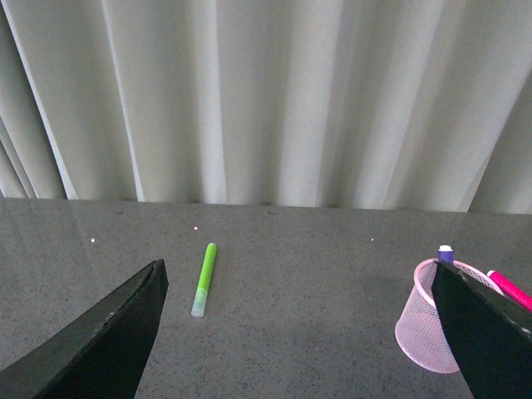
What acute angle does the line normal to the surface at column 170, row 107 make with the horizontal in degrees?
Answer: 3 deg
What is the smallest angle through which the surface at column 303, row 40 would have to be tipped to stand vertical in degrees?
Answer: 3 deg
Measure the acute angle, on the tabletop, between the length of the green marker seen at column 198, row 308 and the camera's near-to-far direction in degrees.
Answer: 0 deg
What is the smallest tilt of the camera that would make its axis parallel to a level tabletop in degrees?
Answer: 31 deg
